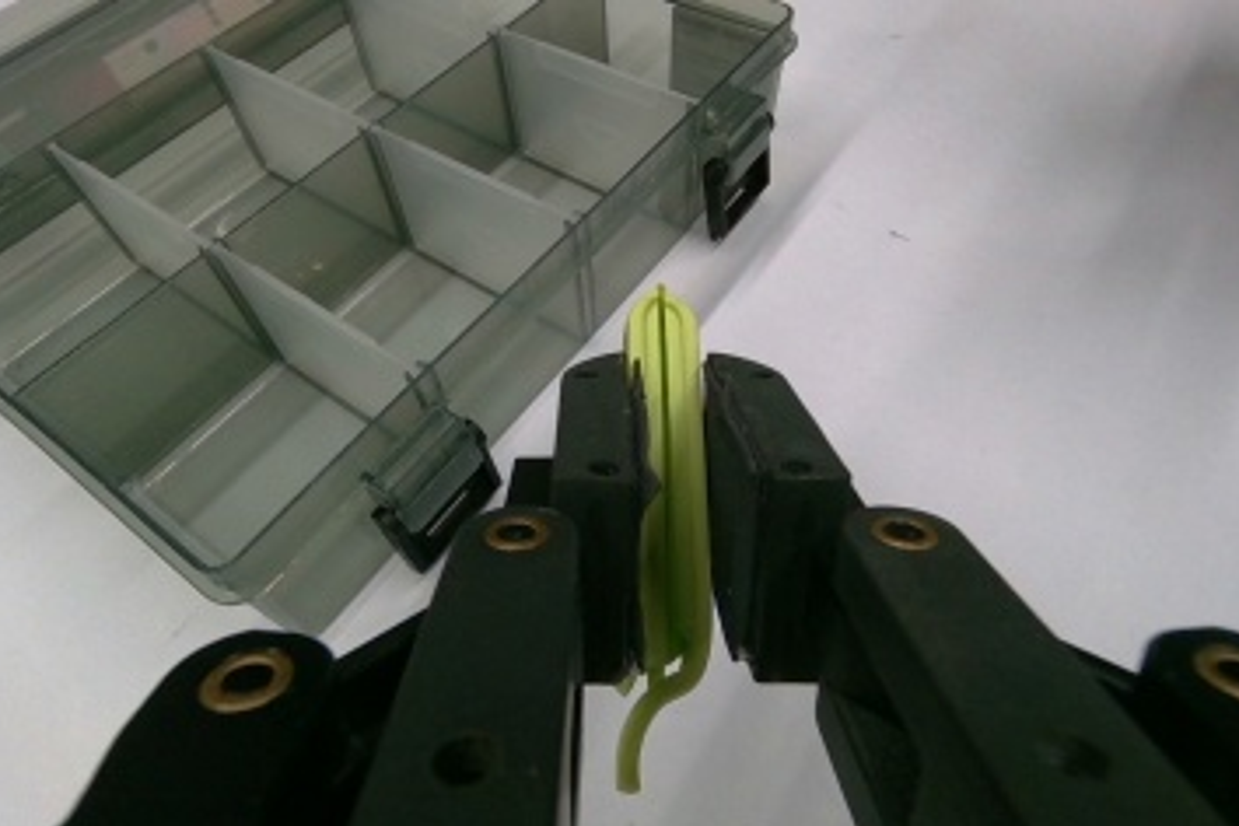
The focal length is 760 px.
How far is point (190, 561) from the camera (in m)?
0.12
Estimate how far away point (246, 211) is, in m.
0.23
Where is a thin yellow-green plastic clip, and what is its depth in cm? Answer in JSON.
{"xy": [673, 596], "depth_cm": 9.0}
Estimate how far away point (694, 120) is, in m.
0.18
